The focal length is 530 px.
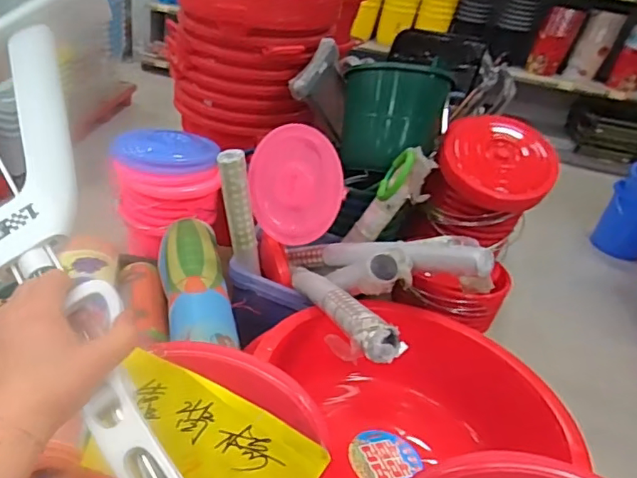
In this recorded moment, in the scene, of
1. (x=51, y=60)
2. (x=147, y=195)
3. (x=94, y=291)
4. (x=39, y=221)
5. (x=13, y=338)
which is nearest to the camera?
(x=13, y=338)

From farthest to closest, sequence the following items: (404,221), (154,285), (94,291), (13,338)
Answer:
(404,221) > (154,285) > (94,291) > (13,338)

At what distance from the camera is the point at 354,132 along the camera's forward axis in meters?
1.769

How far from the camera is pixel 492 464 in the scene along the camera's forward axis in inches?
24.05

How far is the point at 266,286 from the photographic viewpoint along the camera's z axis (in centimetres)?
148.4

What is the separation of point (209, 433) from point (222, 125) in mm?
1414

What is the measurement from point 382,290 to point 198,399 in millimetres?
707

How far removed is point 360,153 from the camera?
177.8 centimetres

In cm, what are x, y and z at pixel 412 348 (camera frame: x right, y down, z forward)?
(22.6, 27.8, 137.0)

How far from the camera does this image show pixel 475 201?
5.922 feet

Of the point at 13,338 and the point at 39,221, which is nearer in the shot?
the point at 13,338

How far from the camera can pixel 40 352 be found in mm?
303

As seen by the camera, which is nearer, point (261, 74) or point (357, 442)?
point (357, 442)

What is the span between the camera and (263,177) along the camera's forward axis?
155.6cm

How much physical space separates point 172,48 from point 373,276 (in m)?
1.123

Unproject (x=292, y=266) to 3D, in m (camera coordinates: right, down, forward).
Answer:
(-0.087, 0.089, 1.647)

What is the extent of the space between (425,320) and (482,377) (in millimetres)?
183

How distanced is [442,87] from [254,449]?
1311 mm

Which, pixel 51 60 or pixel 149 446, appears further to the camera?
pixel 51 60

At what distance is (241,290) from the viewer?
154.5cm

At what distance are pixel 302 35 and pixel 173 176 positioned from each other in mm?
587

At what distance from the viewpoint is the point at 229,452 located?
0.646 m

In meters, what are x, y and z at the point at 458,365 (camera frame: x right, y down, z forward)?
(0.326, 0.311, 1.339)
